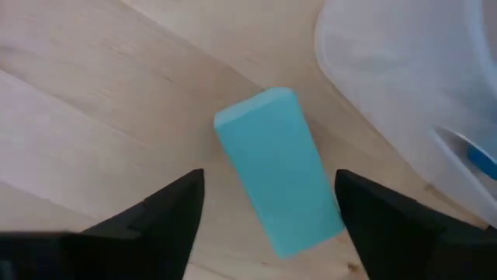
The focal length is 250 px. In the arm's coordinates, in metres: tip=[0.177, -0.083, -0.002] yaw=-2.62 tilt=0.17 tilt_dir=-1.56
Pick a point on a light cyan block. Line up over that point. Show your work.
Light cyan block: pixel (279, 167)
Going straight down, the gripper lands at: (271, 180)
Error right in the picture ≈ -0.001 m
Error up in the picture ≈ 0.011 m
Picture right, in the arm's axes = (cos(yaw), sin(yaw)) = (cos(-2.62), sin(-2.62)) = (-0.867, -0.498)
Picture up, in the arm's axes = (-sin(yaw), cos(yaw)) = (0.498, -0.867)
Move = error right * picture right + error up * picture up = -0.001 * (-0.867, -0.498) + 0.011 * (0.498, -0.867) = (0.006, -0.009) m
Target = tip + move = (0.177, -0.083) + (0.006, -0.009) = (0.183, -0.092) m
Distance to move = sqrt(0.006^2 + (-0.009)^2) = 0.011 m
Already lined up (within 0.02 m)? 0.011 < 0.02, so yes
